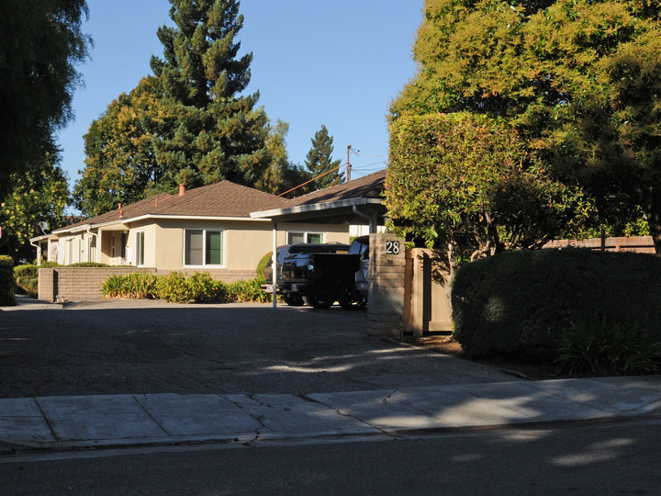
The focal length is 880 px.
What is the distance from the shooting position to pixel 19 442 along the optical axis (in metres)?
7.69

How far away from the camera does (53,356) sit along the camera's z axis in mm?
12663

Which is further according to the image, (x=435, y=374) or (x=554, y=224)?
(x=554, y=224)

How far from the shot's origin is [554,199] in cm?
1549

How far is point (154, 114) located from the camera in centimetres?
5641

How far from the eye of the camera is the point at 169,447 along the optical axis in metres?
7.93

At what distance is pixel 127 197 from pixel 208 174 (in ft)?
24.9

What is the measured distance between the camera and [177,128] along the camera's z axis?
55.5m

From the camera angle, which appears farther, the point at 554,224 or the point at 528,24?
the point at 528,24

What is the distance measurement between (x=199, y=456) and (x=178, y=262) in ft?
84.8

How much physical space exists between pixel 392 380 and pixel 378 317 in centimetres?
423

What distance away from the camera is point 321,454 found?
7667mm

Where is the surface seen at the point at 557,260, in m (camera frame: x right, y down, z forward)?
(3.26, 0.18, 12.77)

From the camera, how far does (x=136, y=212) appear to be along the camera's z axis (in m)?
36.5

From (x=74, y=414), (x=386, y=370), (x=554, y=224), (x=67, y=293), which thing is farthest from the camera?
(x=67, y=293)

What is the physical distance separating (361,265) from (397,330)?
250 inches

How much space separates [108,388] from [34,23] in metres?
4.52

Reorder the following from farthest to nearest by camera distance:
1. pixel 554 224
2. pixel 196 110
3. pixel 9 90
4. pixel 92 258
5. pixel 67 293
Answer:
pixel 196 110 > pixel 92 258 > pixel 67 293 > pixel 554 224 > pixel 9 90

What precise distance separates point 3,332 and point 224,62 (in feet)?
139

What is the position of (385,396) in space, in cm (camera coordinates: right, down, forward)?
(65, 176, 1044)

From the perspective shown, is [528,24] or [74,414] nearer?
[74,414]

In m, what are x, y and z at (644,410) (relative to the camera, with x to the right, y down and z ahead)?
(3.52, 1.82, 9.94)

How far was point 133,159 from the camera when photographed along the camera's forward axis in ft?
193
